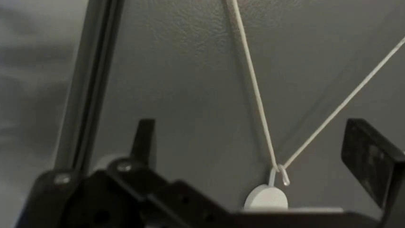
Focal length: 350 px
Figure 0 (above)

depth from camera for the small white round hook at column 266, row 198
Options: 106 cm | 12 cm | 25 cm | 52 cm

25 cm

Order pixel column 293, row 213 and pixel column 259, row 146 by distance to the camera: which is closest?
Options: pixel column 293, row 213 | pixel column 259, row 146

pixel column 293, row 213

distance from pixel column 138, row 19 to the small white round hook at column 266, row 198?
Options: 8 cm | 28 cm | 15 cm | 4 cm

15 cm

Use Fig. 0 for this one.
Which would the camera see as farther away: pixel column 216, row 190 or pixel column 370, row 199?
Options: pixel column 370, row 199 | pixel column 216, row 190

pixel column 370, row 199

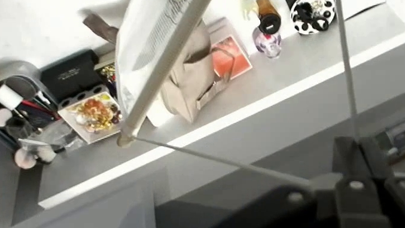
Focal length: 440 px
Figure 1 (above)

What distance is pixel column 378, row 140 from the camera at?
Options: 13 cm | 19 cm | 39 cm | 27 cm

39 cm

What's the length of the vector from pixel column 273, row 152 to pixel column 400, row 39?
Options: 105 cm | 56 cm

56 cm

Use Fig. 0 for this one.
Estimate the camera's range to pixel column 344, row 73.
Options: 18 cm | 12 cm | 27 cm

27 cm

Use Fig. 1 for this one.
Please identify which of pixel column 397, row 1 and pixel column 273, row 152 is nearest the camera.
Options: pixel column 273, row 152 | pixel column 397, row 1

pixel column 273, row 152

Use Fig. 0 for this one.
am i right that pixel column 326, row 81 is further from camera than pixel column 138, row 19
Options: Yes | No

Yes

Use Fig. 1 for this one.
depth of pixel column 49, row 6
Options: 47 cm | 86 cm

86 cm

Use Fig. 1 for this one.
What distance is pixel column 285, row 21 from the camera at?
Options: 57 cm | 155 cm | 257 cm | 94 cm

94 cm

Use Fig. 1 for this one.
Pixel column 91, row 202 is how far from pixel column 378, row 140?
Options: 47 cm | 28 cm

28 cm

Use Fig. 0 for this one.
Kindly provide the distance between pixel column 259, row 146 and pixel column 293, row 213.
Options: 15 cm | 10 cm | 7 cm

15 cm

